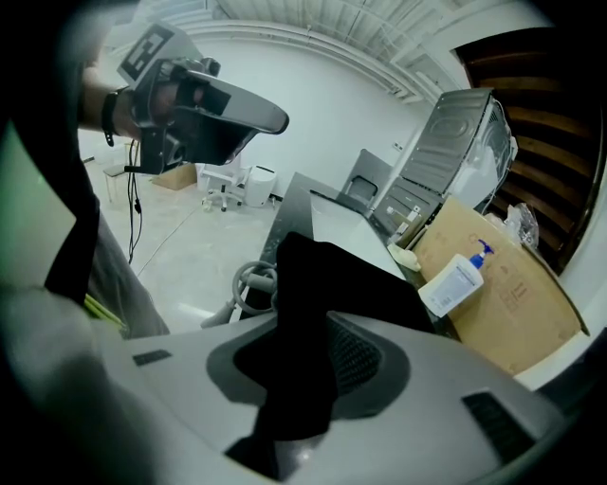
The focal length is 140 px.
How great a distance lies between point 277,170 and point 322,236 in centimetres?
230.6

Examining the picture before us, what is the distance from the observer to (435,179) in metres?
0.660

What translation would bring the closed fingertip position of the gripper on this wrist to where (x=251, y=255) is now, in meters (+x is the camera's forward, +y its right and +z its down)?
(1.277, -0.571, 0.090)

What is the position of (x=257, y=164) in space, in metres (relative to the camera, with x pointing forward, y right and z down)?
(2.157, -0.865, -1.292)

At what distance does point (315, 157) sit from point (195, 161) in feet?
7.896

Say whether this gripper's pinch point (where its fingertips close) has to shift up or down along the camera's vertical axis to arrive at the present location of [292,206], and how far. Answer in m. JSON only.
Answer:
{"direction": "up", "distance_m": 0.152}

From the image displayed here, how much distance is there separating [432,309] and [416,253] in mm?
258

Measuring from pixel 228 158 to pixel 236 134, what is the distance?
0.039 metres

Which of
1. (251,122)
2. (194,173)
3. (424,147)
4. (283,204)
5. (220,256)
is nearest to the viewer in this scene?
(251,122)

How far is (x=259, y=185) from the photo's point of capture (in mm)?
1866

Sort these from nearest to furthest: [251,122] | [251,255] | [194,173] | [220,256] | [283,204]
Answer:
[251,122] → [283,204] → [220,256] → [251,255] → [194,173]

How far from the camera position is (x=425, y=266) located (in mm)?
411

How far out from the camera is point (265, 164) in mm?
2167

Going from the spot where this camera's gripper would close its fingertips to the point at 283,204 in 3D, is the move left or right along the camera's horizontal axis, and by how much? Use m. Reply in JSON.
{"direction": "left", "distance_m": 0.063}

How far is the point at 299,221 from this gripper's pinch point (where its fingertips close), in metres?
0.253

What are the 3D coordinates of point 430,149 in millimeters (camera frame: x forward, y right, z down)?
(711, 841, -641)

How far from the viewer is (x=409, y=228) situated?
474 mm

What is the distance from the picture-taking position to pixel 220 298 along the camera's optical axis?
933 mm

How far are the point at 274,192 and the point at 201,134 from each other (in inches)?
99.04

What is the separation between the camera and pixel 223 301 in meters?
0.930

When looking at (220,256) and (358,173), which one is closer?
(220,256)

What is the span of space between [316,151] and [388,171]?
1.308 meters

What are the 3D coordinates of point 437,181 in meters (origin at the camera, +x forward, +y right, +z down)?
(0.647, 0.769, -0.358)

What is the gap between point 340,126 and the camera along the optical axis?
1.894m

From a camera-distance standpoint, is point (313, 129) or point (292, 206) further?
point (313, 129)

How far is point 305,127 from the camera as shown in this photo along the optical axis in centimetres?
189.1

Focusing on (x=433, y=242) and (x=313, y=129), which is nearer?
(x=433, y=242)
